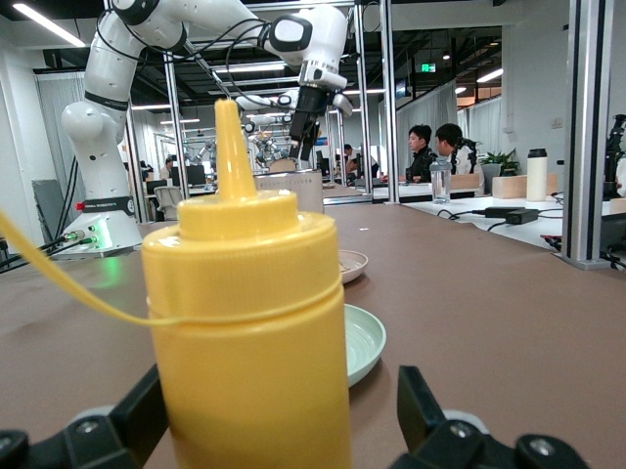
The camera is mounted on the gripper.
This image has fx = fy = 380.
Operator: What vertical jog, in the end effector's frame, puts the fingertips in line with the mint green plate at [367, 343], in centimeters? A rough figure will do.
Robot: down: 7
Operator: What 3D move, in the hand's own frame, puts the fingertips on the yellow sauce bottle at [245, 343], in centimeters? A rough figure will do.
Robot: left: 1, then up: 4, then back: 6
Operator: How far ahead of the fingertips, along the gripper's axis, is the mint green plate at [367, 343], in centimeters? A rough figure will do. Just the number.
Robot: 19
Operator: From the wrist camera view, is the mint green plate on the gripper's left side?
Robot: nope
